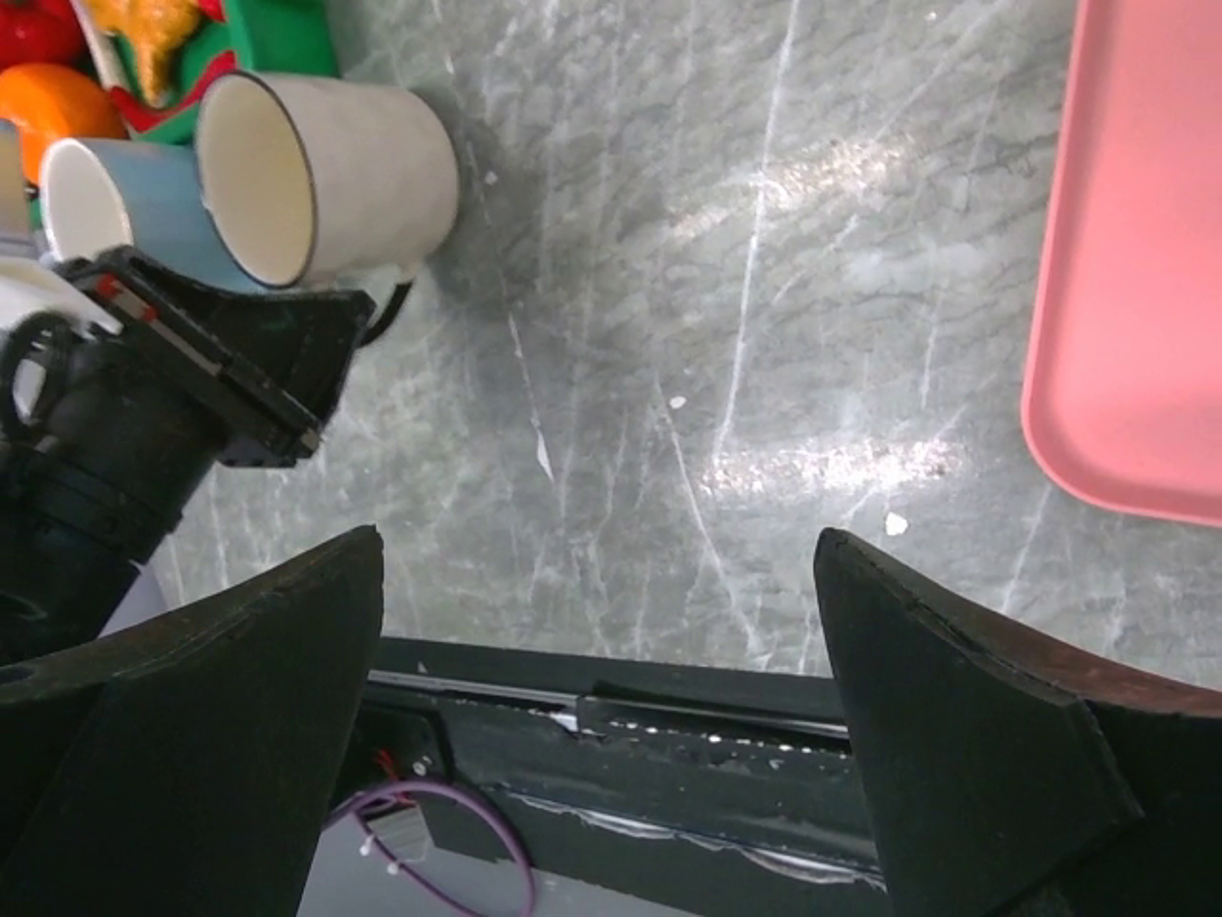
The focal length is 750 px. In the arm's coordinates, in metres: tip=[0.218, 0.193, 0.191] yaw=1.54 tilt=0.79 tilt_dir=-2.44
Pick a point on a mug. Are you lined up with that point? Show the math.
Mug: at (329, 176)
Where the gripper would land if lowered straight down: (874, 381)
Gap right in the picture ≈ -0.199 m
Gap up in the picture ≈ 0.077 m
Picture right, in the arm's axes = (cos(yaw), sin(yaw)) = (cos(1.54), sin(1.54)) = (0.031, 1.000)
Picture up, in the arm's axes = (-sin(yaw), cos(yaw)) = (-1.000, 0.031)
Move = gap right · picture right + gap up · picture up = -0.199 · (0.031, 1.000) + 0.077 · (-1.000, 0.031) = (-0.083, -0.197) m
New position = tip + move = (0.218, 0.193) + (-0.083, -0.197) = (0.135, -0.004) m
Length of the move = √((-0.083)² + (-0.197)²) = 0.214 m
Lined up (within 0.02 m)? 0.214 ≥ 0.02, so no
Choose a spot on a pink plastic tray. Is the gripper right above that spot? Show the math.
Pink plastic tray: at (1121, 396)
Where the gripper would land if lowered straight down: (874, 381)
Gap right in the picture ≈ 0.081 m
Gap up in the picture ≈ 0.005 m
Picture right, in the arm's axes = (cos(yaw), sin(yaw)) = (cos(1.54), sin(1.54)) = (0.031, 1.000)
Picture up, in the arm's axes = (-sin(yaw), cos(yaw)) = (-1.000, 0.031)
Move = gap right · picture right + gap up · picture up = 0.081 · (0.031, 1.000) + 0.005 · (-1.000, 0.031) = (-0.002, 0.081) m
New position = tip + move = (0.218, 0.193) + (-0.002, 0.081) = (0.216, 0.274) m
Length of the move = √((-0.002)² + 0.081²) = 0.081 m
Lined up (within 0.02 m)? 0.081 ≥ 0.02, so no
